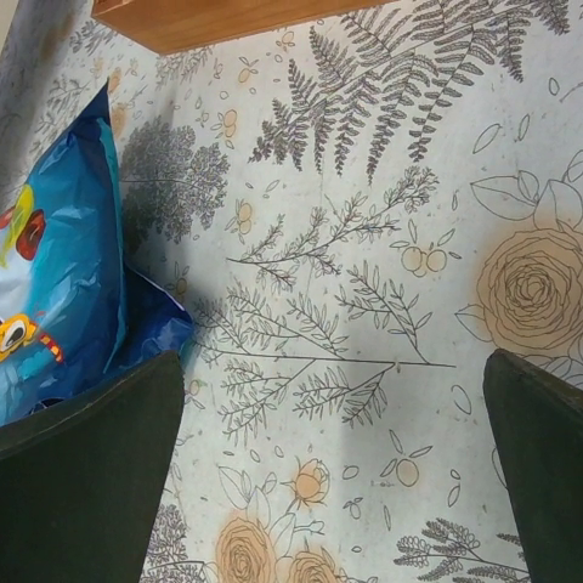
Q: Depth to the blue candy bag near (32,321), please. (in centimetres) Just the number.
A: 26.0
Q: Could you tell me how far to the left or right the blue candy bag near (32,321) is from the fingers? (in centimetres) Just the number. Positive means right.
A: -15.1
